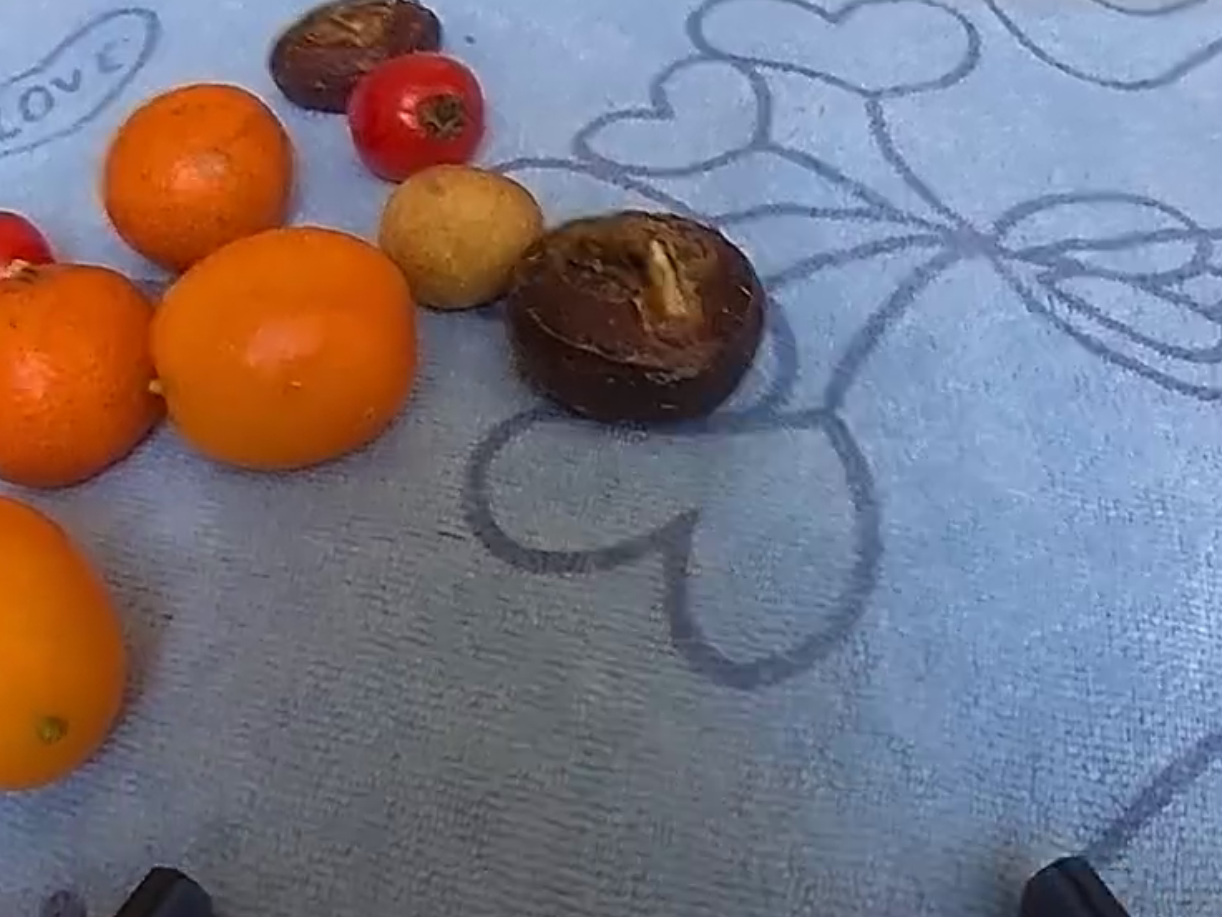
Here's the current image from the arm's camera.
[request] Distance of the dark brown round fruit at <636, 316> from the lens?
[reply] Close to 5.7 in.
[request] Planning a pinch grasp: is the dark brown round fruit at <636, 316> narrower than the 3 in finger gap?
[reply] Yes
